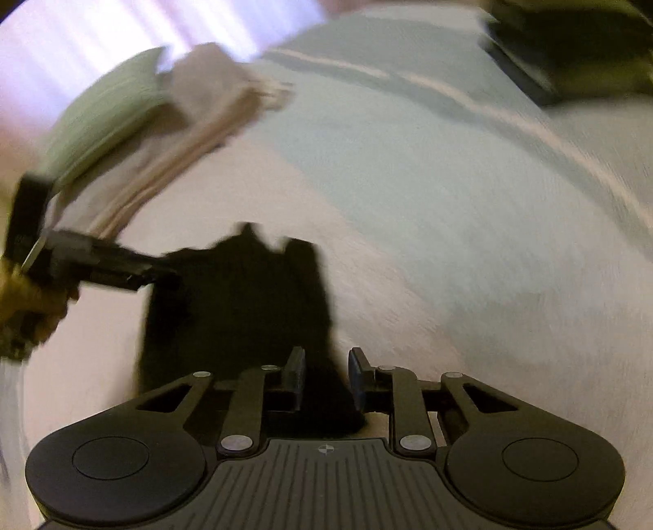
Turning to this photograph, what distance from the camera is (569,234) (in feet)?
0.729

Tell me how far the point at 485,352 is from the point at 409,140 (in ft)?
0.949

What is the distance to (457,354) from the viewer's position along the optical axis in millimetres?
217

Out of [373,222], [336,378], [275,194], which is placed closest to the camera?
[336,378]

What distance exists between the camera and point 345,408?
7.76 inches

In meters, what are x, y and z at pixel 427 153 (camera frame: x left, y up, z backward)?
(-0.134, 0.156, -0.338)

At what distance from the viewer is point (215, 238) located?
0.395m

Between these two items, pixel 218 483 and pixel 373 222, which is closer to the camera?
pixel 218 483

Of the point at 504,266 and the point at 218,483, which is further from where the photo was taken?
the point at 504,266

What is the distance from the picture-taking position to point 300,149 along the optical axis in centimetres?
43.2

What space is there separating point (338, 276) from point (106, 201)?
19.54 inches

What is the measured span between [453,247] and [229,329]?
23.4cm

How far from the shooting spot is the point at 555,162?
10.41 inches

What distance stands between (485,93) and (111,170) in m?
0.703

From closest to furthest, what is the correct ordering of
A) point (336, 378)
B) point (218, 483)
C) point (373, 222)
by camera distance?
point (218, 483)
point (336, 378)
point (373, 222)

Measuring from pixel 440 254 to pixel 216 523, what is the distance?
0.273 meters

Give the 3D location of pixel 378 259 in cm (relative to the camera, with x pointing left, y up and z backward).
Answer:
(-5.6, 1.8, -28.8)

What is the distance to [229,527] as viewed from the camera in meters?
0.033

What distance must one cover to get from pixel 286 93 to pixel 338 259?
484mm

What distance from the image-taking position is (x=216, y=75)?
48.9 cm

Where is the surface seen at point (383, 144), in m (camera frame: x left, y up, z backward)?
(-0.086, 0.182, -0.374)

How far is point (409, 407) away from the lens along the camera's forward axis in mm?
71
